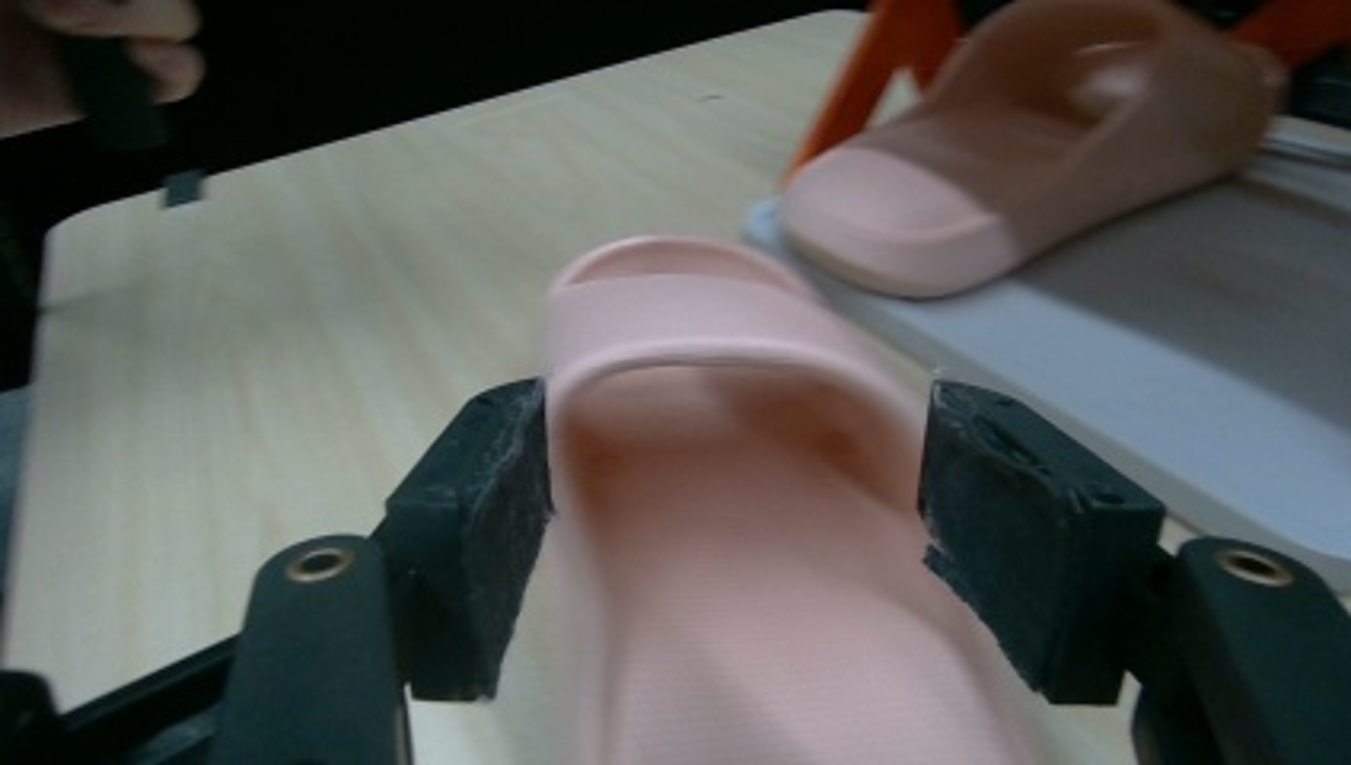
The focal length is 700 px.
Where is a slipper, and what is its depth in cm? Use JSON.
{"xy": [1104, 84], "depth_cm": 31.2}
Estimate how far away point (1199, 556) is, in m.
0.06
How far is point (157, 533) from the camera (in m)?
0.21
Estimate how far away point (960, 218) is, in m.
0.24
